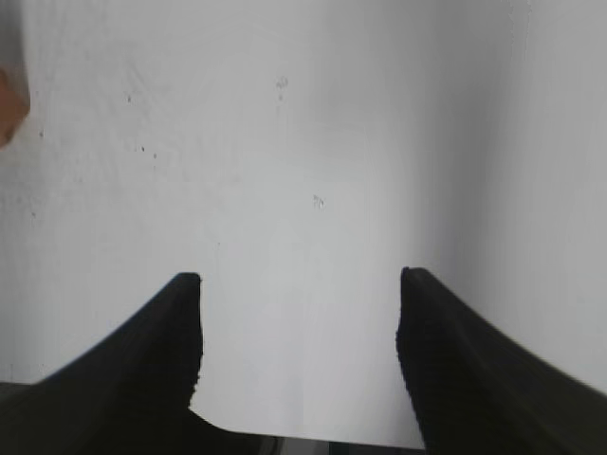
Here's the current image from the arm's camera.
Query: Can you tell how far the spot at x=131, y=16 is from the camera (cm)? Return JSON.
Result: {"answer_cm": 32.0}
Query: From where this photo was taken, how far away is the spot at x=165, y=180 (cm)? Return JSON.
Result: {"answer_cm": 33.8}
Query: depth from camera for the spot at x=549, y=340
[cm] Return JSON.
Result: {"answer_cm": 32.4}
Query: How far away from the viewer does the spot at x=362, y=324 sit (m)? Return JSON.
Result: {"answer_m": 0.339}
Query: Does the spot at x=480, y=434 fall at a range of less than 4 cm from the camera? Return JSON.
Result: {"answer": false}
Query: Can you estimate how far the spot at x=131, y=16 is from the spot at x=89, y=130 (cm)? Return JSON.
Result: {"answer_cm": 8.5}
